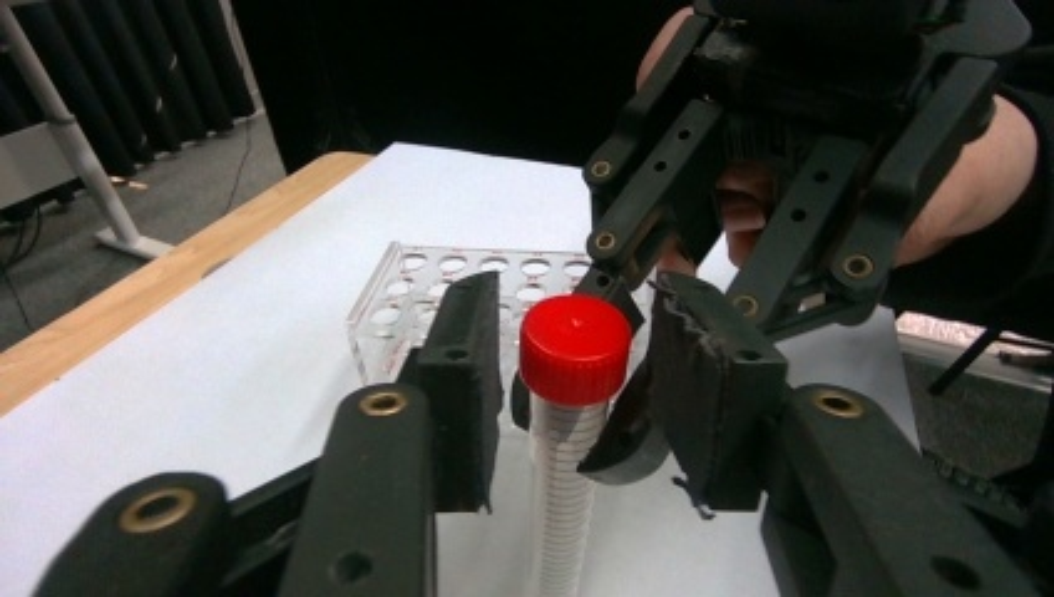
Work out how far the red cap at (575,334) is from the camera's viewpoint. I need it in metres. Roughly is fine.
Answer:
approximately 0.10 m
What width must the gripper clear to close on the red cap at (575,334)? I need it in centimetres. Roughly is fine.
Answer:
approximately 2 cm
